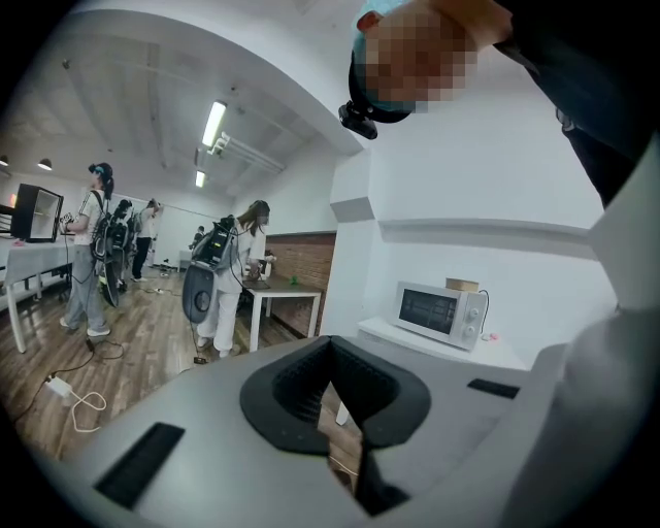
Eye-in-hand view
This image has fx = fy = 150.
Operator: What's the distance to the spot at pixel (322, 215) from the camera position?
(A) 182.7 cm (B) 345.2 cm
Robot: A
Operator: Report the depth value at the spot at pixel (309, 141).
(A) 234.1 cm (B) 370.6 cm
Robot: A
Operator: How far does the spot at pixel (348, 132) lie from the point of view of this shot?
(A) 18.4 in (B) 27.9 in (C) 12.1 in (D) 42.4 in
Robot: D
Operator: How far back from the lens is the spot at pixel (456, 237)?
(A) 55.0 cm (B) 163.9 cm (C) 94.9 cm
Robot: C
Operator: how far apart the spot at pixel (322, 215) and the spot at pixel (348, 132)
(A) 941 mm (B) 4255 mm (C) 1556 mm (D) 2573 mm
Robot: A
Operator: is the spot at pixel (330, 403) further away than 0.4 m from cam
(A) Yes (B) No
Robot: A
